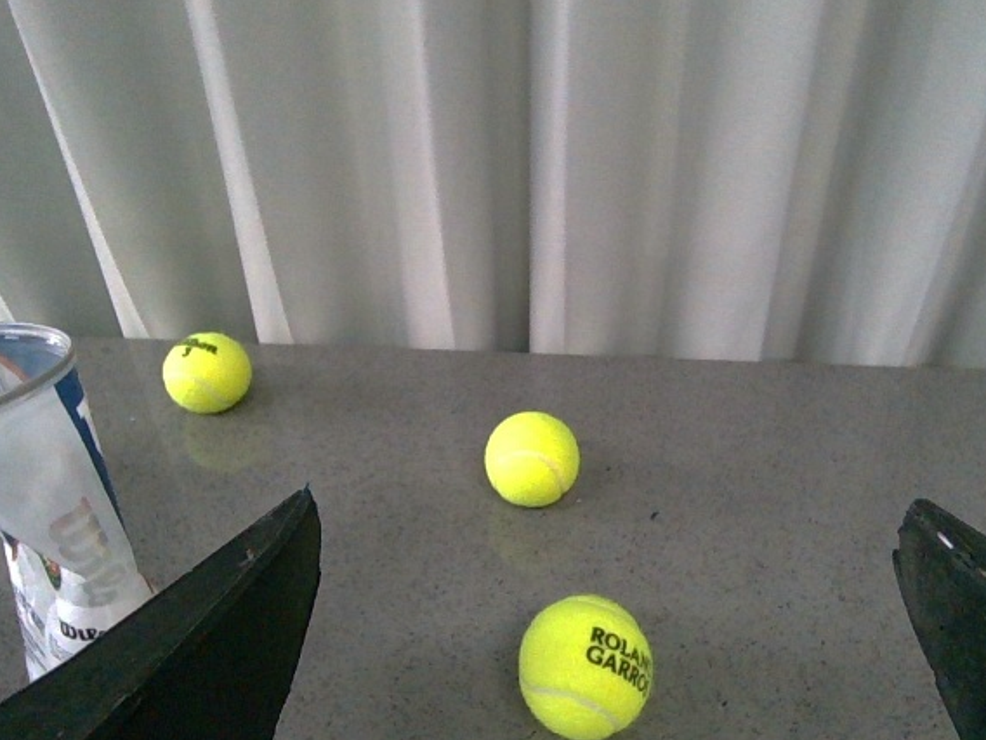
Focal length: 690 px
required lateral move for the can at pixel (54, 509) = left
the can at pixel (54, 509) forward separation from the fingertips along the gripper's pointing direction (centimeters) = 12
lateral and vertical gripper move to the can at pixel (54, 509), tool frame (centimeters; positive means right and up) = -19, -11
